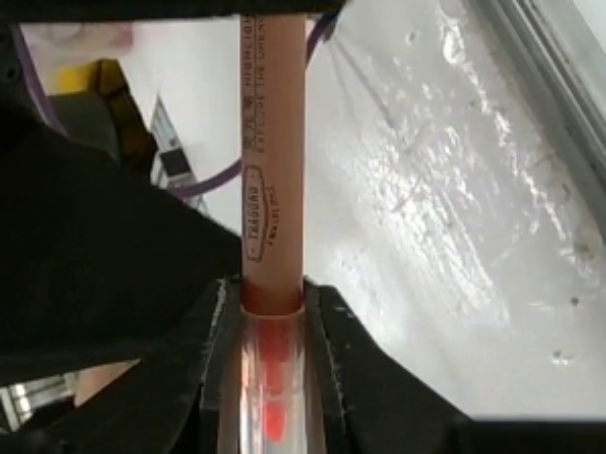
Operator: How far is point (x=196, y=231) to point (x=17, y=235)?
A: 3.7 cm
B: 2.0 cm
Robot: A
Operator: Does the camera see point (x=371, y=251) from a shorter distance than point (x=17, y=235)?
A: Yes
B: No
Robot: B
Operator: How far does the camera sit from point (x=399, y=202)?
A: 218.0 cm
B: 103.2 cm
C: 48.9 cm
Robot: C
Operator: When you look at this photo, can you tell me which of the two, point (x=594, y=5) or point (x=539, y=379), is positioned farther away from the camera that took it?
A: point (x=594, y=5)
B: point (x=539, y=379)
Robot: B
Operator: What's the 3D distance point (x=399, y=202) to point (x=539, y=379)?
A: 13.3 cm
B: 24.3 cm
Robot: A
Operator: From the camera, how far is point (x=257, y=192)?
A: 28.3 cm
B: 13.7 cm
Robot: B
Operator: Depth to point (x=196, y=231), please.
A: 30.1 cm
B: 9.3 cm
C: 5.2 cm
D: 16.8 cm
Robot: D
